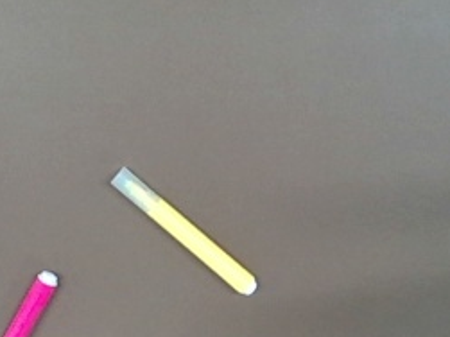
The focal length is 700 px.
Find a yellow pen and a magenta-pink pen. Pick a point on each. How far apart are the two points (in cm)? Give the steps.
Yellow pen: at (126, 181), depth: about 49.3 cm
Magenta-pink pen: at (38, 294), depth: about 51.4 cm
Gap across the image: about 10.4 cm
Depth gap = 51.4 - 49.3 = 2.1 cm
Straight-line distance = sqrt(gap across the image^2 + depth gap^2) = sqrt(10.4^2 + 2.1^2) = 10.6 cm
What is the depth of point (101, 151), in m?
0.497
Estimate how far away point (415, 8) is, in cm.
47.4
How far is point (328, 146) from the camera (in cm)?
49.6
